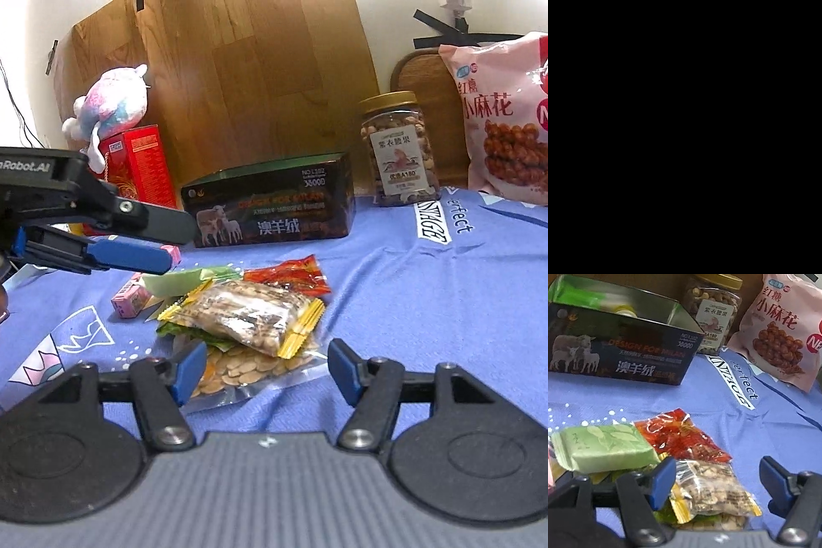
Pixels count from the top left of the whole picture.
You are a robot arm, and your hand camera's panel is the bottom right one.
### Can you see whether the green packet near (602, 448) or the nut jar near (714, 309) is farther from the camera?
the nut jar

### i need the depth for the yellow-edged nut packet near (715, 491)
0.191 metres

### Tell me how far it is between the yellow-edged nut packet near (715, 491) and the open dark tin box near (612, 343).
0.184 metres

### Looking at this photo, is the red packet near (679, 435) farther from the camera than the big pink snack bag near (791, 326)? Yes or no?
no

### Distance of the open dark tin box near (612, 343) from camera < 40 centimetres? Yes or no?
yes

